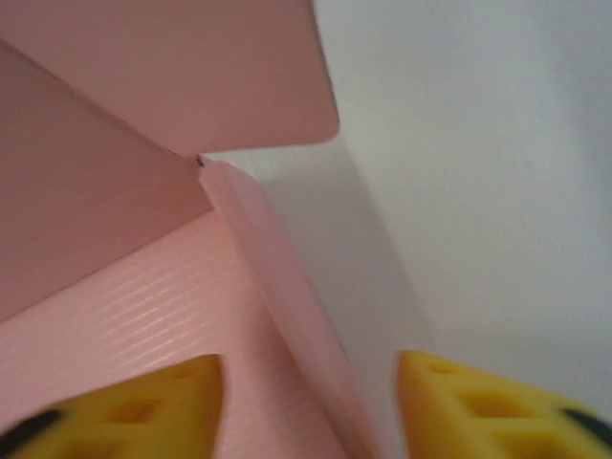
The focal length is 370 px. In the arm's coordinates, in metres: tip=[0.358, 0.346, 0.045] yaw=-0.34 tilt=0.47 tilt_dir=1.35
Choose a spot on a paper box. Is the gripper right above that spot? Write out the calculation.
Paper box: at (115, 286)
Where the gripper would land: (315, 346)
Error right in the image ≈ -0.066 m
Error up in the image ≈ 0.017 m
Image right, in the arm's axes = (cos(yaw), sin(yaw)) = (cos(-0.34), sin(-0.34)) = (0.943, -0.333)
Image up, in the arm's axes = (-sin(yaw), cos(yaw)) = (0.333, 0.943)
Move = error right * image right + error up * image up = -0.066 * (0.943, -0.333) + 0.017 * (0.333, 0.943) = (-0.057, 0.038) m
Goal = tip + move = (0.358, 0.346) + (-0.057, 0.038) = (0.301, 0.384) m
Distance to move = sqrt((-0.057)^2 + 0.038^2) = 0.069 m
Lined up (within 0.02 m)? 0.069 >= 0.02, so no
